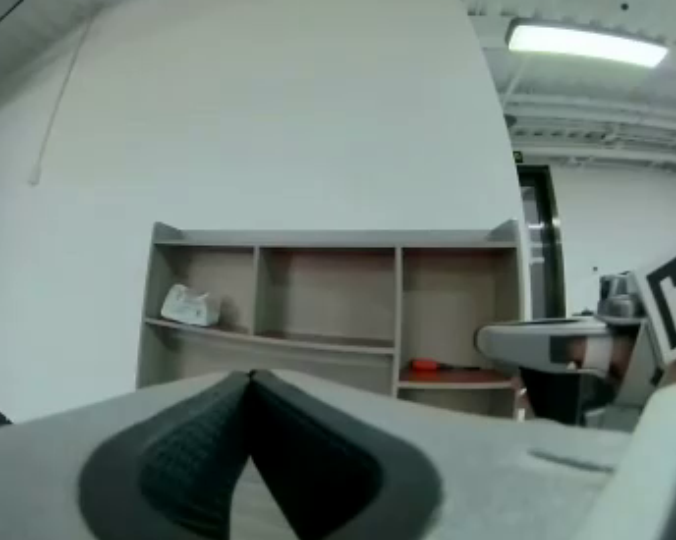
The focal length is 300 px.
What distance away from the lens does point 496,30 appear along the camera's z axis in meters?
1.57

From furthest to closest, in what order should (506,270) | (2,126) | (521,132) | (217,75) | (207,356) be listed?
(521,132) → (2,126) → (217,75) → (207,356) → (506,270)

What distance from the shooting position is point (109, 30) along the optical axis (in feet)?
3.28

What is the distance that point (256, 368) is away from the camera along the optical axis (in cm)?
76.0

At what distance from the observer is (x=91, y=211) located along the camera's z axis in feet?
2.86

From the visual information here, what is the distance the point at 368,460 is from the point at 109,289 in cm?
109.8

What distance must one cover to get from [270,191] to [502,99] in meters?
2.48

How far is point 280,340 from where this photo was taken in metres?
0.64

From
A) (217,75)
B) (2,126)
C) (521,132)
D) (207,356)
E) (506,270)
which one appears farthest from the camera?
(521,132)

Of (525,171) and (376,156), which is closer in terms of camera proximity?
(376,156)

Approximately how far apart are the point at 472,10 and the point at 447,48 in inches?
52.87

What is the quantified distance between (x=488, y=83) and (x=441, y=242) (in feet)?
1.85

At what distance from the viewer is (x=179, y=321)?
2.189 feet

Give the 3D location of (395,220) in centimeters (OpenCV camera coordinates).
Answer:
(15.2, -12.5, 78.2)

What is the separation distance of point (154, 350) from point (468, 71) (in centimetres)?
124.1

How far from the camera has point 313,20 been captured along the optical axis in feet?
2.86

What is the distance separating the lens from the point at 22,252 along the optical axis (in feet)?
2.92

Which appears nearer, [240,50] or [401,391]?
[401,391]

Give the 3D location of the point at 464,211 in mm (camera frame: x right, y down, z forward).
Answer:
(331, -145, 770)

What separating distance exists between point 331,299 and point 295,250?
15.4 centimetres

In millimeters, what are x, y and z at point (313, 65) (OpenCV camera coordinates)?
(-49, -670, 850)

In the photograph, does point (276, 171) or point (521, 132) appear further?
point (521, 132)

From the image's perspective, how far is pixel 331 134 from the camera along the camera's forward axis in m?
0.82
